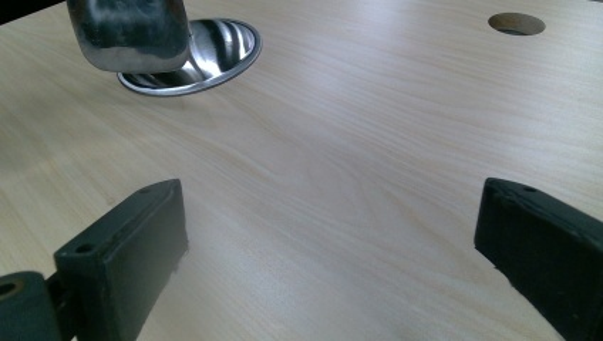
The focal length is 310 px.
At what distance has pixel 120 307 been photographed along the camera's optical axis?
6.3cm

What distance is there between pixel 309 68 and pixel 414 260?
0.624 ft

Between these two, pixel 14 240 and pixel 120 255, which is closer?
pixel 120 255

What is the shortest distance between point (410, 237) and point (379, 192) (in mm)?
33

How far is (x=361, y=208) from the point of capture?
18.0 centimetres

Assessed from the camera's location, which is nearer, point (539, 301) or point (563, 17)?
point (539, 301)

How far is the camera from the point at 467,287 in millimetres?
147

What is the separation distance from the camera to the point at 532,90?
235mm

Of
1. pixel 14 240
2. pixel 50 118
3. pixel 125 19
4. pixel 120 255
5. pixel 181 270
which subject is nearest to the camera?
pixel 120 255

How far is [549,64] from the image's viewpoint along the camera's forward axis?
0.833 ft

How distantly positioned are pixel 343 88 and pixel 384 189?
0.348ft

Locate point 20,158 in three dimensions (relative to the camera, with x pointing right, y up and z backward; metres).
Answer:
(-0.212, 0.010, -0.232)

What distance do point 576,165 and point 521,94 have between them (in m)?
0.07

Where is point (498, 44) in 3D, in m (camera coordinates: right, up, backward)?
(0.180, 0.115, -0.278)

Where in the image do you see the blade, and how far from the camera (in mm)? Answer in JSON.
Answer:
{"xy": [130, 31], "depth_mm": 218}

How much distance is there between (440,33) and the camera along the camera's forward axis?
0.30 meters

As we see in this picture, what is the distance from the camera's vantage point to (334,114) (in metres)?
0.23

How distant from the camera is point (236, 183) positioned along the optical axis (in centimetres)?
20.0
